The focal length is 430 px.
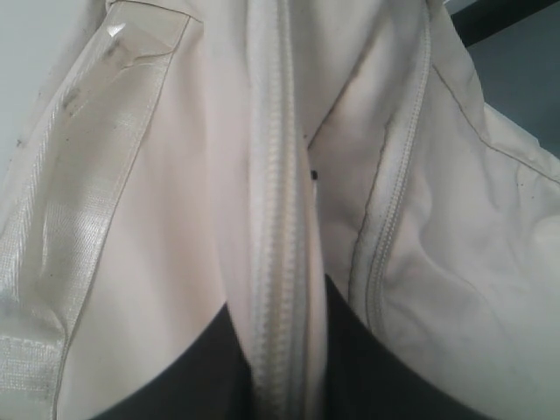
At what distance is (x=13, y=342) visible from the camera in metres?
0.168

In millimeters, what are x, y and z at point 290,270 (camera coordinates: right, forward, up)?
(2, 86, -16)

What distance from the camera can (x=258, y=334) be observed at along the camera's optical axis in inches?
3.22

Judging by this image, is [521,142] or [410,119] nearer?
[410,119]

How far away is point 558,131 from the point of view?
129.8 centimetres

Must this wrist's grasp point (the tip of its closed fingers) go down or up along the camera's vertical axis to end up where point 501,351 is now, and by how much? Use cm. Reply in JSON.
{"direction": "down", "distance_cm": 6.1}

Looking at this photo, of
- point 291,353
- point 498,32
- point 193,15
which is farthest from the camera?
point 498,32

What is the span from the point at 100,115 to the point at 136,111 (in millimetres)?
17

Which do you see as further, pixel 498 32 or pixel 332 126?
pixel 498 32

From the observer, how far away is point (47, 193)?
0.186m

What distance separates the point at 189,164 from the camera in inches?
8.61

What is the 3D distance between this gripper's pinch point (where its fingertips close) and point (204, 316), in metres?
0.074

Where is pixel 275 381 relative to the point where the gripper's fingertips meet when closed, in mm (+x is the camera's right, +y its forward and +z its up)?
(-2, -39, -4)

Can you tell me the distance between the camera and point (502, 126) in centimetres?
29.7

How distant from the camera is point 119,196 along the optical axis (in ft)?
0.655

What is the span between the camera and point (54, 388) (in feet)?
0.553

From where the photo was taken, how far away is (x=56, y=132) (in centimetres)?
19.4

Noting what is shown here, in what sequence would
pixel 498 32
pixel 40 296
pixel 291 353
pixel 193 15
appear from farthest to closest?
1. pixel 498 32
2. pixel 193 15
3. pixel 40 296
4. pixel 291 353

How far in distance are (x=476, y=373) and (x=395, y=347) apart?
53 mm

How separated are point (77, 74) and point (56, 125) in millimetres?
29

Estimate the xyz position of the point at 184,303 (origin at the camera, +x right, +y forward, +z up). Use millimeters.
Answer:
(-40, 184, -48)

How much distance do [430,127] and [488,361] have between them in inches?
5.36

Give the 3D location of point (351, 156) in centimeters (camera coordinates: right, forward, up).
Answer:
(3.3, 19.7, 1.6)

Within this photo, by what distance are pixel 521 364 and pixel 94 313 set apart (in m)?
0.239

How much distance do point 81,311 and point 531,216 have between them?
29.6cm

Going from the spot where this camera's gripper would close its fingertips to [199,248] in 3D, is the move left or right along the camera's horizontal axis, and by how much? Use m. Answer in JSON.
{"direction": "left", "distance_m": 0.038}
